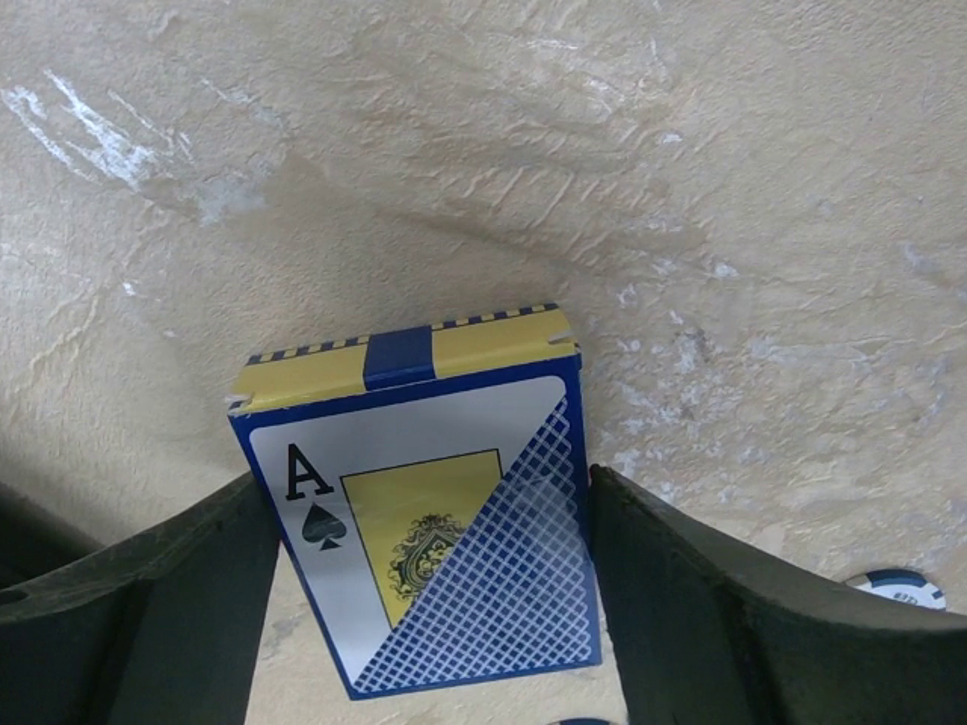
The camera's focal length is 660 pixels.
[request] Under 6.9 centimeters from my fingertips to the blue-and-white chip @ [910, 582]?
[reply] no
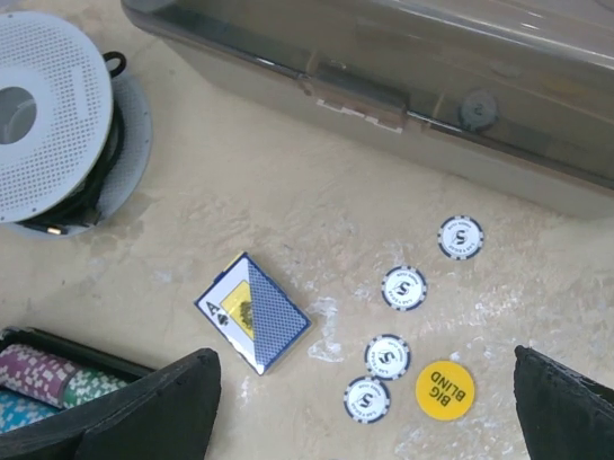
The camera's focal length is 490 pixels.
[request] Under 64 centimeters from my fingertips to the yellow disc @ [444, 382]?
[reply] yes
